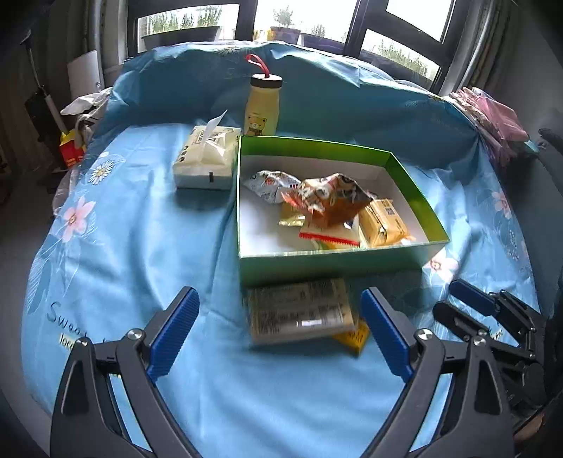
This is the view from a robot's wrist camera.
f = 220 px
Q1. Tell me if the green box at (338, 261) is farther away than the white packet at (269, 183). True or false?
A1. False.

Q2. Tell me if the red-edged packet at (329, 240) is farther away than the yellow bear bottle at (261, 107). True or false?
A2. False.

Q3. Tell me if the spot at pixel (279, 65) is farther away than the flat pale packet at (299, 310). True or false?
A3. True.

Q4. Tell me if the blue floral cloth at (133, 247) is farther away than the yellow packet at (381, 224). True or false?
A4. False.

